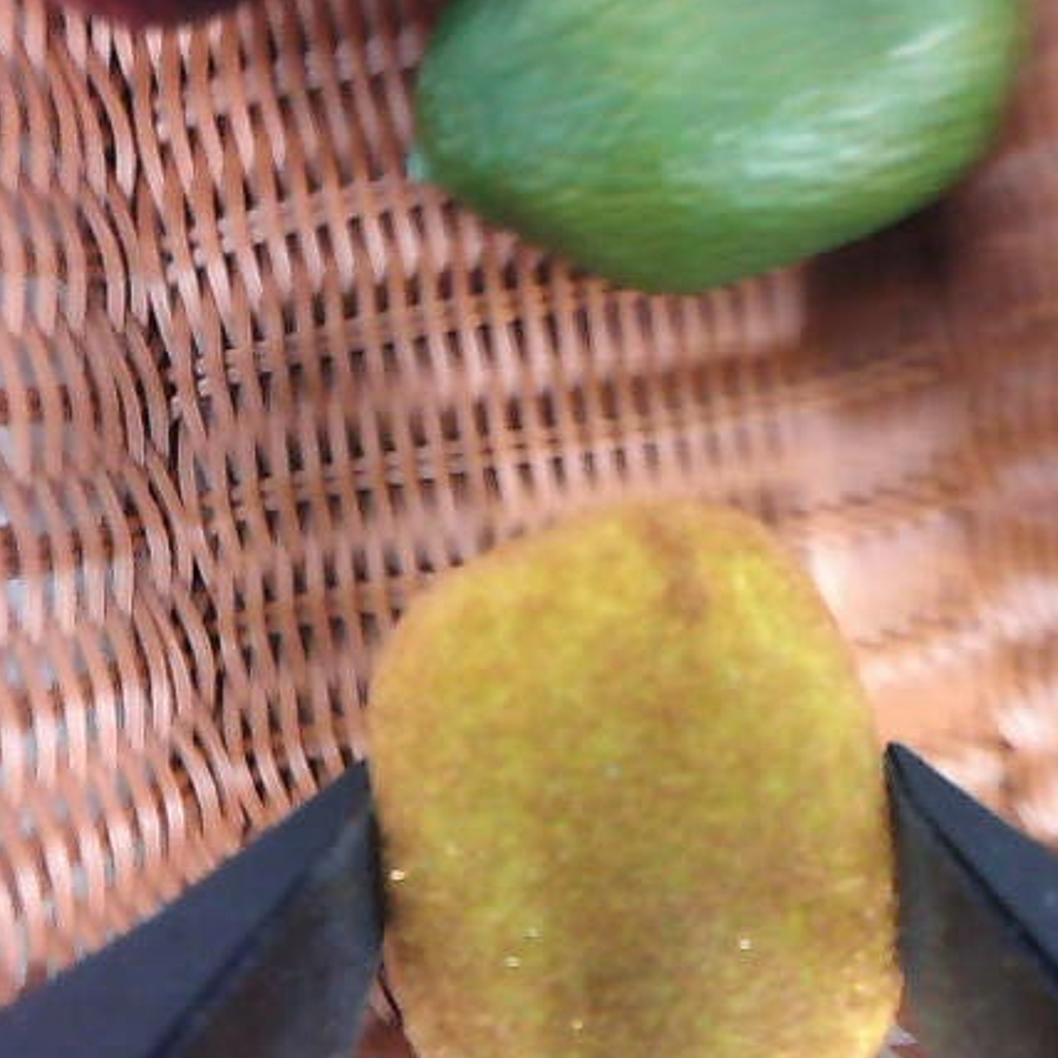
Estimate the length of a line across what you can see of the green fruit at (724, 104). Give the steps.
Actual size ≈ 7.8 cm
Edges: (417, 104), (1002, 104)
Size in pixels = 1002 − 417 = 585 px
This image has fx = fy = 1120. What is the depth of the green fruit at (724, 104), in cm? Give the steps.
Distance = focal length × actual size ÷ size in pixels = 1120 × 7.8 ÷ 585 = 14.9 cm
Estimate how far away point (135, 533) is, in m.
0.183
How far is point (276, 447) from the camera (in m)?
0.186
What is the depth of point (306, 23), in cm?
18.4
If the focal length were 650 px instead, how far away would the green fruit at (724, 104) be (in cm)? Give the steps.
Distance = focal length × actual size ÷ size in pixels = 650 × 7.8 ÷ 585 = 8.7 cm
